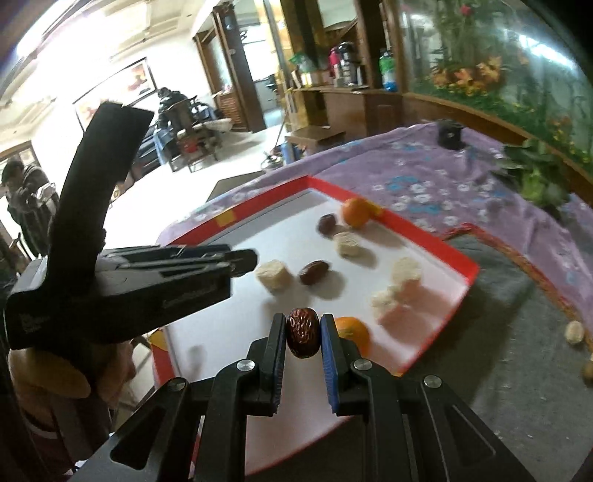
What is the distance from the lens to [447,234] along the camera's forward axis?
22.2cm

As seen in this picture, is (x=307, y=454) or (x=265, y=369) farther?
(x=307, y=454)

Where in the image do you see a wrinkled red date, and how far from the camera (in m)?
(303, 337), 0.109 m

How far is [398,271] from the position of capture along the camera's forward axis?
0.17m

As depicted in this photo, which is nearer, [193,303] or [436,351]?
[193,303]

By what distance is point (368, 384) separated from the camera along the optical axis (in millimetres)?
68

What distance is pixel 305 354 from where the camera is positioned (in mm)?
109

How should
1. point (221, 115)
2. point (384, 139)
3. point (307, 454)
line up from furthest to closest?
point (221, 115)
point (384, 139)
point (307, 454)

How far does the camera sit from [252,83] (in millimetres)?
2678

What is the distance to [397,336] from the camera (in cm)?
15.8

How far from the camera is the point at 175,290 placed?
8.3 cm

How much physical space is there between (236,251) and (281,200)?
172mm

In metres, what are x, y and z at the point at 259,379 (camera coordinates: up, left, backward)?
(-0.042, 0.014, -0.075)

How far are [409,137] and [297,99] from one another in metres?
1.78

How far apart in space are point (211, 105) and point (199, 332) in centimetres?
492.7

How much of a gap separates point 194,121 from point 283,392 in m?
3.14

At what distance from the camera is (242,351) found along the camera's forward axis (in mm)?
170

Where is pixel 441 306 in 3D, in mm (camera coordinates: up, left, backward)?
(-37, -122, -166)
